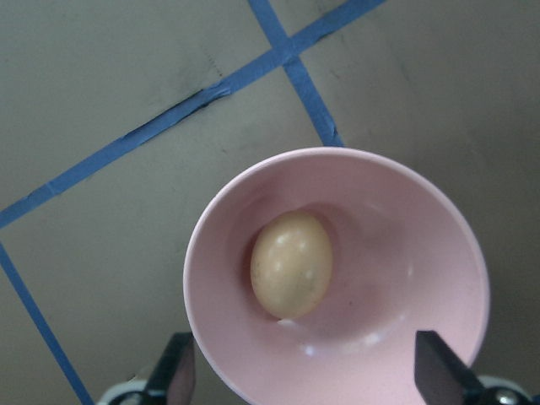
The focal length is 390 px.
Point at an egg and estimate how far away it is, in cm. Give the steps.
Location: (291, 256)
Opposite edges: (291, 212), (291, 318)
Apparent size = 318 - 212 = 106 px
Physical size: about 5.5 cm
Depth = focal length * physical size / apparent size = 390 * 5.5 / 106 = 20.2 cm
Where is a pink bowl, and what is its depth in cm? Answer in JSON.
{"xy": [409, 267], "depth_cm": 20.3}
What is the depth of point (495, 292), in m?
0.21
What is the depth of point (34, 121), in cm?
24.9
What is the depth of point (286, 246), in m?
0.20
